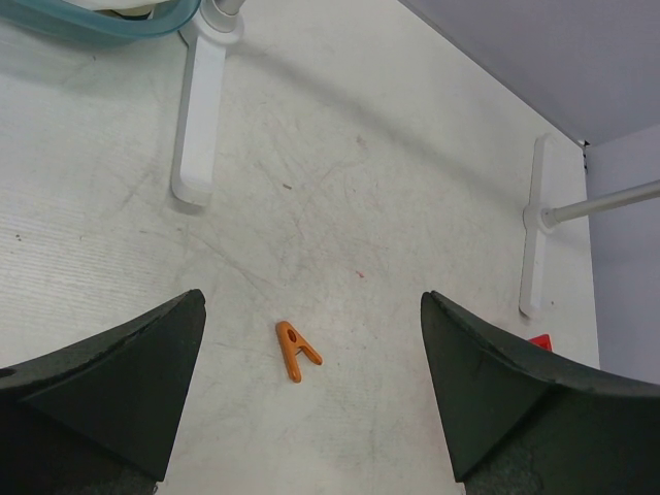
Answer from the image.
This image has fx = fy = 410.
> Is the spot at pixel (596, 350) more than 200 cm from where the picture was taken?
Nope.
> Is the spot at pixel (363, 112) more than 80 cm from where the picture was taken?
Nope.
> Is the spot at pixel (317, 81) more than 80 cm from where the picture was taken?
Nope.
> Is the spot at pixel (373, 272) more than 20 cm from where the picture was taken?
Yep.
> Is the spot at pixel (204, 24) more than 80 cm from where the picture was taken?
Nope.
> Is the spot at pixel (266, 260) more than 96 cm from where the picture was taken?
Nope.
